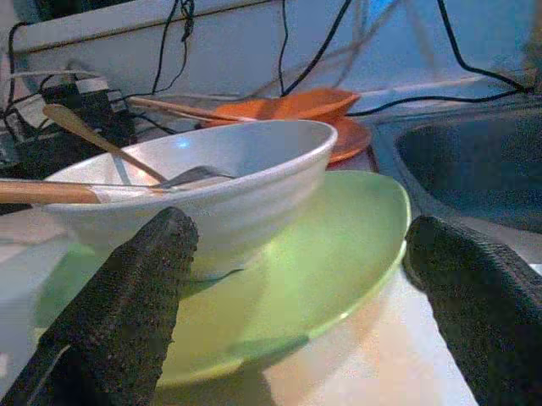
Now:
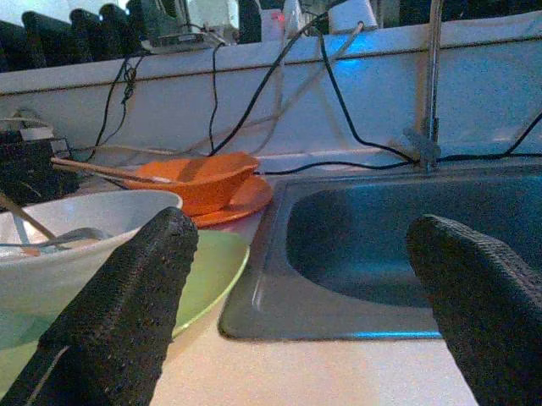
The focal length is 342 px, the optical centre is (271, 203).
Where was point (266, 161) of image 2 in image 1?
hidden
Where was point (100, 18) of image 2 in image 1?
out of view
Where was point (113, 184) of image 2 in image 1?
hidden
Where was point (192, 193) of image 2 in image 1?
hidden
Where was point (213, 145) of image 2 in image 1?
[284, 86]
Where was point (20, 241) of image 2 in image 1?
[131, 185]
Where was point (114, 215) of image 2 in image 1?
[224, 153]
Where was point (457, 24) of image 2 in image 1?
out of view
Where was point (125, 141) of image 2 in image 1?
[183, 89]
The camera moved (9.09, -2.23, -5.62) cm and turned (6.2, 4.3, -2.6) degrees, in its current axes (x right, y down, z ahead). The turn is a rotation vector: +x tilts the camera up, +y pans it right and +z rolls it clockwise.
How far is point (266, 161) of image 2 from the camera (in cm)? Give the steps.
In image 1: hidden, so can't triangulate
Estimated depth ≈ 64.2 cm
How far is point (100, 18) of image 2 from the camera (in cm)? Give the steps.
In image 1: out of view, so can't triangulate
Estimated depth ≈ 66.8 cm
